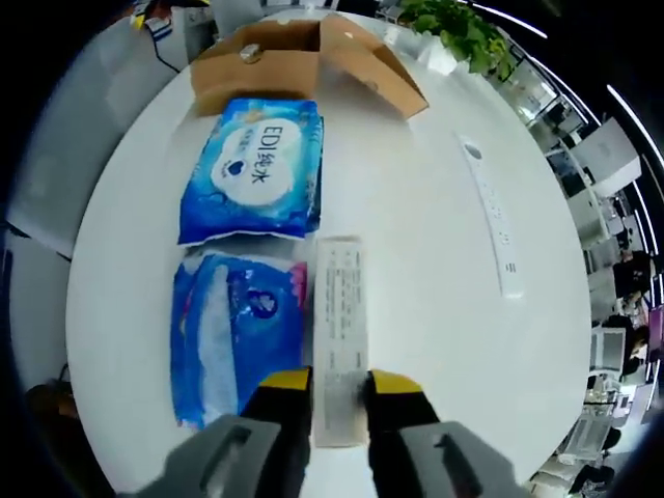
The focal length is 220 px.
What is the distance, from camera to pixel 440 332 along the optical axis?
189 mm

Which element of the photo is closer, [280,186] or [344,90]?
[280,186]

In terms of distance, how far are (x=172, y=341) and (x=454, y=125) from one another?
0.501 m

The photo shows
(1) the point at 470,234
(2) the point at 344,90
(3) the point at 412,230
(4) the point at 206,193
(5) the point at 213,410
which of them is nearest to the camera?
(5) the point at 213,410

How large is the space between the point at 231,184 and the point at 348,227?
10.9 centimetres

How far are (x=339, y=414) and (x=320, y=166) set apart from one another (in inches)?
7.28

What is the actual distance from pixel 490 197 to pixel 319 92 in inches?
12.00

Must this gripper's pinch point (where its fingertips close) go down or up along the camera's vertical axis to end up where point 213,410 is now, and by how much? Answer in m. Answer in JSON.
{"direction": "down", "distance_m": 0.018}

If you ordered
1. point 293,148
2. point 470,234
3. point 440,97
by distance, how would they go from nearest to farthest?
point 293,148
point 470,234
point 440,97

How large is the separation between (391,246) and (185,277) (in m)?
0.175

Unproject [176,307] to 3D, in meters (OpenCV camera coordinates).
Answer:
(-0.107, 0.026, 0.111)

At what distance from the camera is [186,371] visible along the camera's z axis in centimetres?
8.8

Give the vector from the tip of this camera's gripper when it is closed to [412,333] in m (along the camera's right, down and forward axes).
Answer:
(0.052, 0.004, 0.055)

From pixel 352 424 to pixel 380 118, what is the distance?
33.9 centimetres

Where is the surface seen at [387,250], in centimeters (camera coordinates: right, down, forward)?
(4.3, -1.5, 19.9)

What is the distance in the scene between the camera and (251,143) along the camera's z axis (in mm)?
164

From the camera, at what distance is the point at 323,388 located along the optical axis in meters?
0.095

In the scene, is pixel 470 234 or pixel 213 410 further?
pixel 470 234

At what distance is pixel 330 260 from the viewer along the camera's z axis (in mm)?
123

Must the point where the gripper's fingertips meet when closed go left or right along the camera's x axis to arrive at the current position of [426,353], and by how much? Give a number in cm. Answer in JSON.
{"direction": "right", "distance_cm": 6.8}

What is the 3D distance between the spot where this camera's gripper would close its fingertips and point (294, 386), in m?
0.055

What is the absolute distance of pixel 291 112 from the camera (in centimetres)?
18.3

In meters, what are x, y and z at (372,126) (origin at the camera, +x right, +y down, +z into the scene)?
(0.043, -0.190, 0.247)

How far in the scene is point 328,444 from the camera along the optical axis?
0.081 meters

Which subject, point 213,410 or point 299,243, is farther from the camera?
point 299,243

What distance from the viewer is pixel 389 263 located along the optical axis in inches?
7.69

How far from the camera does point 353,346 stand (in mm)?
108
